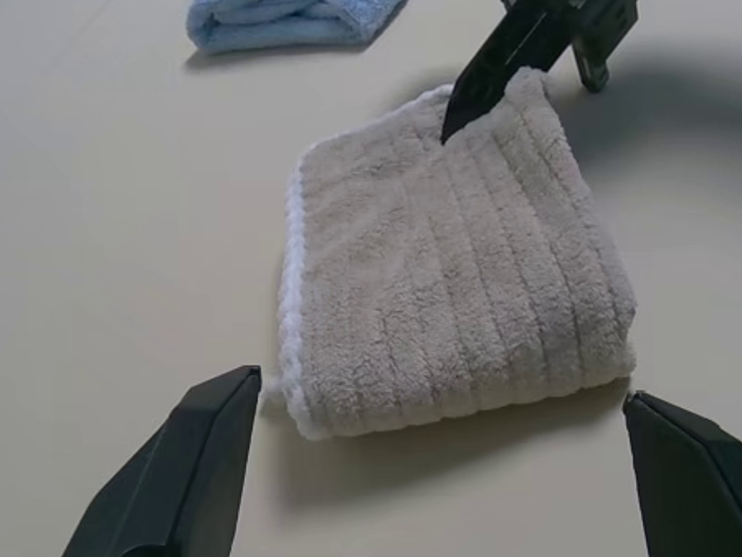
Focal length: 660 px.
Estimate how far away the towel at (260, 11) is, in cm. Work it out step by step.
Physical size ≈ 12.9 cm
Opposite edges: (189, 11), (392, 11)
Size in pixels = 392 - 189 = 203 px
Depth = focal length · physical size / size in pixels = 660 · 12.9 / 203 = 41.9 cm
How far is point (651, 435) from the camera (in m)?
0.11
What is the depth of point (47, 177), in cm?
42.6
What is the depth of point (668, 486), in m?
0.11
